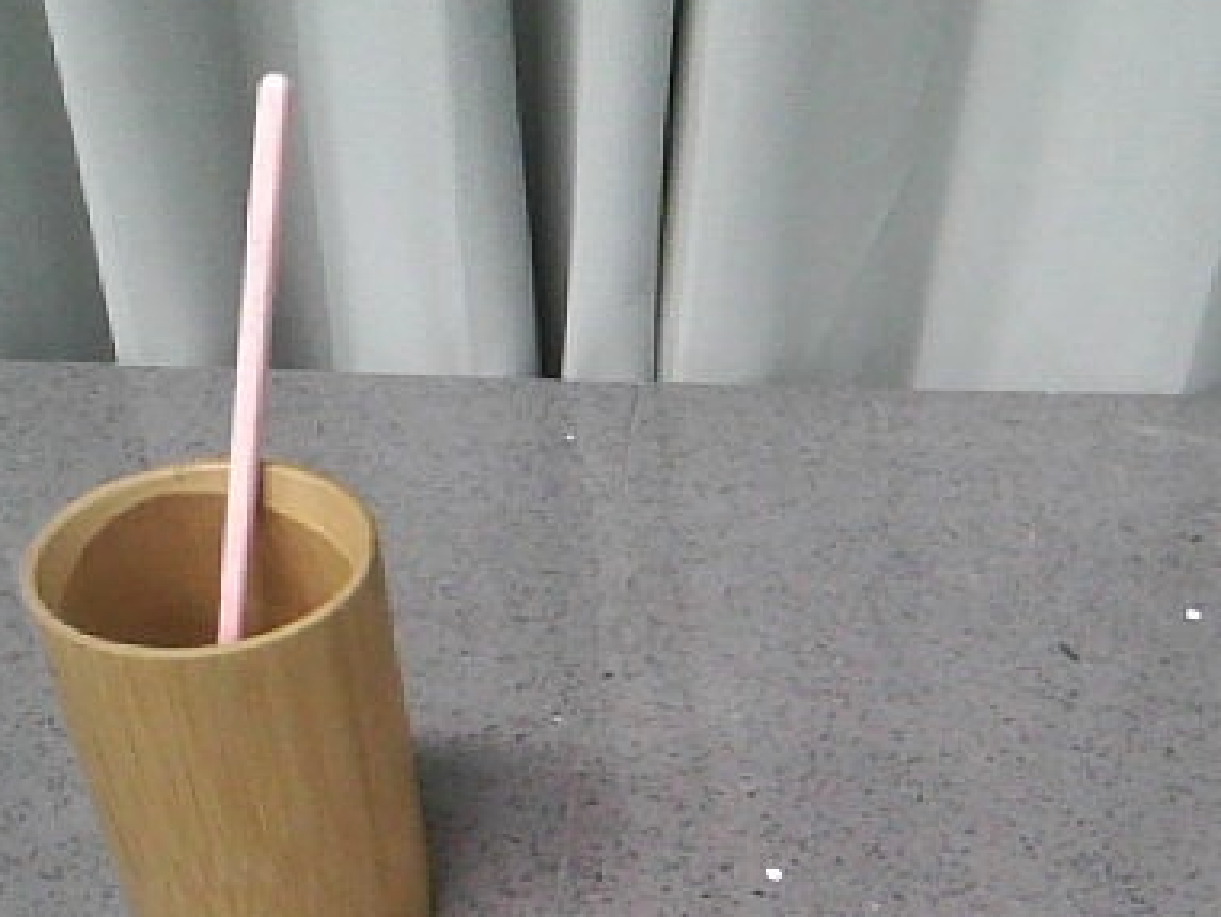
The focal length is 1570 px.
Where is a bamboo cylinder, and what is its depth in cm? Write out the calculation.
Location: (254, 783)
Edges: (95, 791), (403, 691)
Size in pixels = sqrt((403 - 95)**2 + (791 - 691)**2) = 324 px
Actual size ~ 7.4 cm
Distance from the camera = focal length * actual size / size in pixels = 1570 * 7.4 / 324 = 35.9 cm
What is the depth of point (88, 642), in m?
0.338
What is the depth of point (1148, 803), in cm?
49.7
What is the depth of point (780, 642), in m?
0.558
